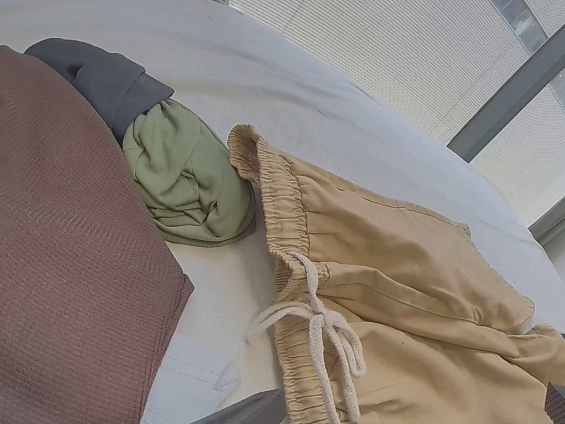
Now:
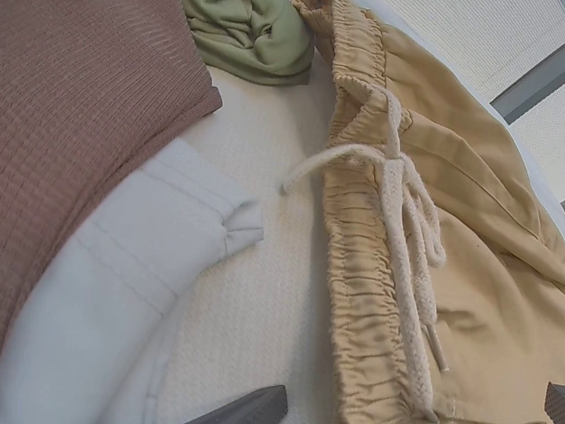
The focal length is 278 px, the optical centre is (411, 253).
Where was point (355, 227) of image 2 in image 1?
[299, 360]
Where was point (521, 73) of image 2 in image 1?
[477, 107]
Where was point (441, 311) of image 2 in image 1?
[368, 406]
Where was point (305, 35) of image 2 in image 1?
[245, 196]
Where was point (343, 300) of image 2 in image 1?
[296, 415]
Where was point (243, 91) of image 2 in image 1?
[205, 259]
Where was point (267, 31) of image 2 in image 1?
[214, 206]
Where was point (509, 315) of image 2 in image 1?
[444, 385]
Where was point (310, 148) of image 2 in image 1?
[262, 300]
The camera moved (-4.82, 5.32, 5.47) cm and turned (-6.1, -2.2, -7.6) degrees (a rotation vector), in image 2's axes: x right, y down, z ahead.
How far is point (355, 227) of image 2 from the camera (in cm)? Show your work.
In image 1: (299, 360)
Lens distortion: too large to triangulate
Depth ≈ 11.8 cm
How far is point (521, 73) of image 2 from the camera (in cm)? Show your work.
In image 1: (477, 107)
Lens distortion: too large to triangulate
Depth ≈ 118.9 cm
